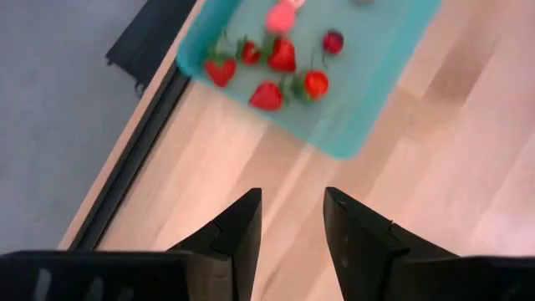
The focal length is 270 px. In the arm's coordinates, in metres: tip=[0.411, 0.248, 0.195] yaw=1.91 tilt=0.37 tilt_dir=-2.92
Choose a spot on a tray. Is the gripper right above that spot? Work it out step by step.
Tray: at (375, 75)
Going straight down, the gripper lands at: (271, 173)
Gap right in the image ≈ 0.121 m
Gap up in the image ≈ 0.113 m
Image right, in the arm's axes = (cos(yaw), sin(yaw)) = (cos(1.91), sin(1.91)) = (-0.333, 0.943)
Image up, in the arm's axes = (-sin(yaw), cos(yaw)) = (-0.943, -0.333)
Move = gap right × image right + gap up × image up = 0.121 × (-0.333, 0.943) + 0.113 × (-0.943, -0.333) = (-0.147, 0.076) m
Goal = tip + move = (0.411, 0.248) + (-0.147, 0.076) = (0.264, 0.324) m
Length of the move = √((-0.147)² + 0.076²) = 0.165 m
Lined up (within 0.02 m)? 0.165 ≥ 0.02, so no
